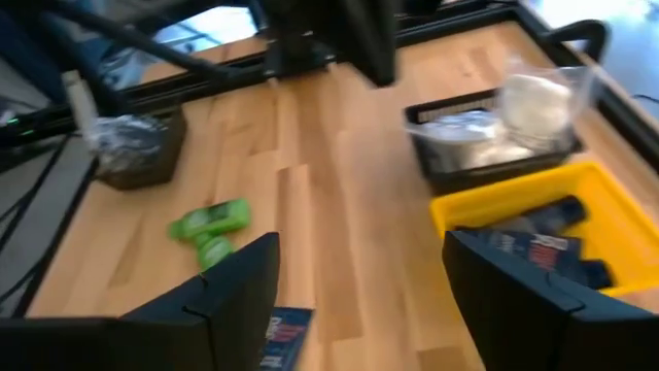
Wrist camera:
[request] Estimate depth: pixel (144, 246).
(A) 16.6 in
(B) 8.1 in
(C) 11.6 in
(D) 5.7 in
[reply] A
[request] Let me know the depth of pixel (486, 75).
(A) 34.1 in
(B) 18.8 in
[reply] B
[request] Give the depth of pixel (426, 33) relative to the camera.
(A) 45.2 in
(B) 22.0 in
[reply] B
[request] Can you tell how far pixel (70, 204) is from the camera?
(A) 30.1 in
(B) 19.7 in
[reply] B
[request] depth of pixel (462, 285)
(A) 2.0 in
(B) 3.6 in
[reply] B
